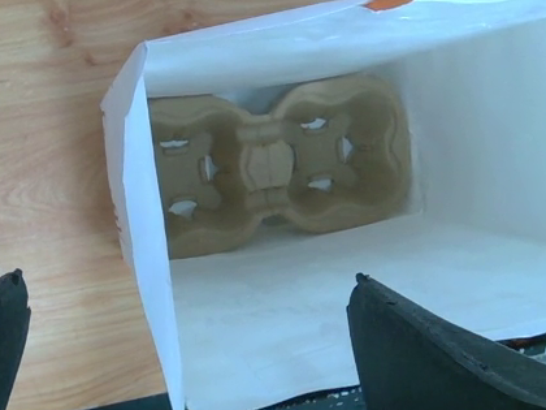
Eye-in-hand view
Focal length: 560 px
**Distance of the pulp cup tray at (277, 163) from the lens?**
Its depth is about 16.5 in.

**Which is the closer of the two, the surface at (380, 357) or the surface at (315, 81)?**
Closer: the surface at (380, 357)

**Find the distance between the surface at (12, 244) and the camera.**
Its depth is about 15.1 in.

**Tell me the distance from the viewpoint to the surface at (102, 176).**
The surface at (102, 176) sits about 15.7 in away.

